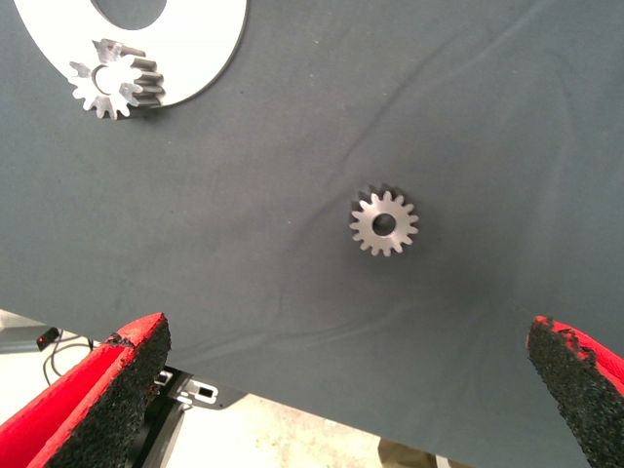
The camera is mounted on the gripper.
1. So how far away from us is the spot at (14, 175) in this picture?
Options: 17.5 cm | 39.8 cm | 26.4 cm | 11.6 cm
26.4 cm
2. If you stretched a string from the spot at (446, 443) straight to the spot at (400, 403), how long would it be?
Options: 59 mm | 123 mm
59 mm
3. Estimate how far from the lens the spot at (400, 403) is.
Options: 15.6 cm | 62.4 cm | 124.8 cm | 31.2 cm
31.2 cm
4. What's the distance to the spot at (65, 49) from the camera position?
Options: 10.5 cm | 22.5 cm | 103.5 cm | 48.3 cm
22.5 cm
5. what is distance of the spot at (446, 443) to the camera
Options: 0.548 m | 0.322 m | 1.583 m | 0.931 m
0.322 m
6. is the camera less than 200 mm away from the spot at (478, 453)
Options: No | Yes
No
